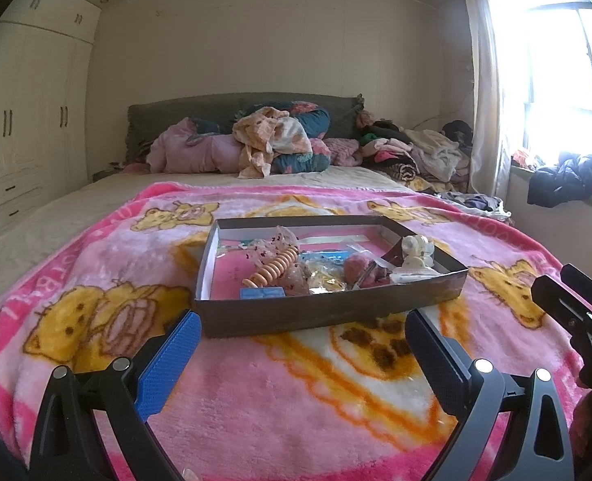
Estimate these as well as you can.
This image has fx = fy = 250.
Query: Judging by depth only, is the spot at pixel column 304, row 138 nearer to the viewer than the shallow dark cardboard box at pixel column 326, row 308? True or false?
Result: False.
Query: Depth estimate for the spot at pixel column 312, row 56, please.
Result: 190 centimeters.
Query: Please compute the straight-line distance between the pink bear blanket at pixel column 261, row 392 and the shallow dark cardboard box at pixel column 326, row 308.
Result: 9 centimeters.
